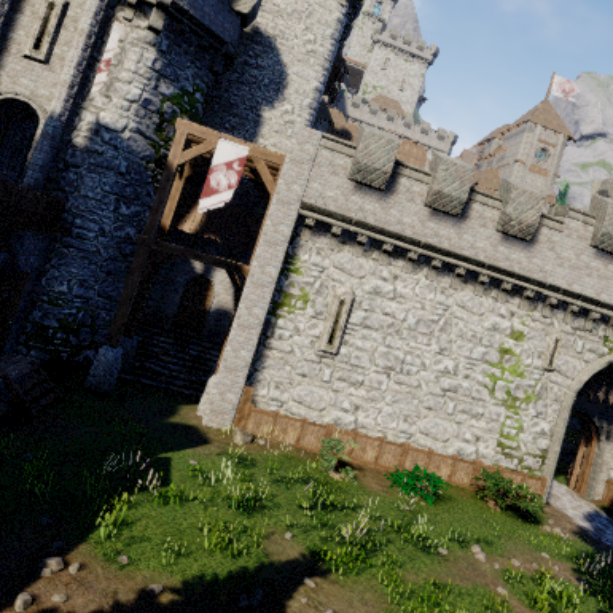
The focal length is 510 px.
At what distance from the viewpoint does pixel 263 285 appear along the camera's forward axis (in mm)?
17823

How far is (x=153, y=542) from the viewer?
420 inches

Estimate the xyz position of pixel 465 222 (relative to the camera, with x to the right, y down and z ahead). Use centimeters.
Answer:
(603, -320, 1842)

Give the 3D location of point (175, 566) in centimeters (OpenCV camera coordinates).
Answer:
(-232, 469, 1015)

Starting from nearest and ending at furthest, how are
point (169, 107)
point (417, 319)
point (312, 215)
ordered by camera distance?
point (312, 215) < point (417, 319) < point (169, 107)

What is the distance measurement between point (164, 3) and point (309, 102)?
7.76 m

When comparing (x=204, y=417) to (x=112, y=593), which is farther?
(x=204, y=417)

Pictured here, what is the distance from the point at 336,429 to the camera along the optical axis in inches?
745

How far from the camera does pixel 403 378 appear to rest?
19.2m

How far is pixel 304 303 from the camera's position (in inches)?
730

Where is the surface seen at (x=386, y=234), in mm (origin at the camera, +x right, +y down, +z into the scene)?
(2968, -2654, 18202)

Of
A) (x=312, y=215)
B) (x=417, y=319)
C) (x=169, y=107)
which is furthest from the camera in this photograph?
(x=169, y=107)

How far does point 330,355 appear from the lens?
18.8 m

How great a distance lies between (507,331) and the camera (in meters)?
19.5

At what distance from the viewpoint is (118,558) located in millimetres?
9876

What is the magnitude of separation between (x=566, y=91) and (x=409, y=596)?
70.5 meters

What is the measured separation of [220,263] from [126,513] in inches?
365

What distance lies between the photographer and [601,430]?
22863mm

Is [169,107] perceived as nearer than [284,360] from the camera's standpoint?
No

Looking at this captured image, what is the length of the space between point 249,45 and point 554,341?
1892cm

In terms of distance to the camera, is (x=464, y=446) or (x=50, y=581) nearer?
(x=50, y=581)

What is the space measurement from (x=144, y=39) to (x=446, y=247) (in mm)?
13841

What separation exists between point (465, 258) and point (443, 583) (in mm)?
10649
